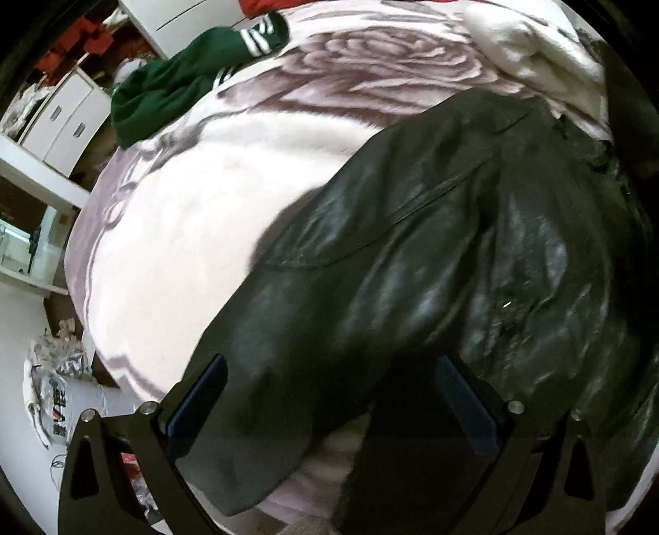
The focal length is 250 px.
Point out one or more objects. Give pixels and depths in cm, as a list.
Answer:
- blanket [197, 230]: 26.3 cm
- jacket [432, 255]: 16.5 cm
- striped garment [185, 86]: 33.1 cm

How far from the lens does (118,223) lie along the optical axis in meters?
0.32

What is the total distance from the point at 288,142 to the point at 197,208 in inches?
5.19

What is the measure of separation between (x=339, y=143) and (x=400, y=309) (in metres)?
0.18

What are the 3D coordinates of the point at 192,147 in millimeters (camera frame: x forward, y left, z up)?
(303, 202, 193)

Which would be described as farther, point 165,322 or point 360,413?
point 165,322

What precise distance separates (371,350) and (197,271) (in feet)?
0.65

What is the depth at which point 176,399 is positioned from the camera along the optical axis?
0.07 metres

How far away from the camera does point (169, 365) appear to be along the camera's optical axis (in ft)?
0.77

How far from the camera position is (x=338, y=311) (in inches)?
6.69

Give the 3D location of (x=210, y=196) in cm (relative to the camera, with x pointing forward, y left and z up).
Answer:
(27.1, 14.2, 9.8)

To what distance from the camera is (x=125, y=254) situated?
292mm

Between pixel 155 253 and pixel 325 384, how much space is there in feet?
0.88

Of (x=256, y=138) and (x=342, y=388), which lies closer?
(x=342, y=388)

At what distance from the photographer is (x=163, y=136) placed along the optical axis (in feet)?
1.11

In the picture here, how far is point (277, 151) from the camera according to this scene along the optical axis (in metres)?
0.26

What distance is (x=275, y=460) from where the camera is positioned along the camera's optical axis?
15.1 cm
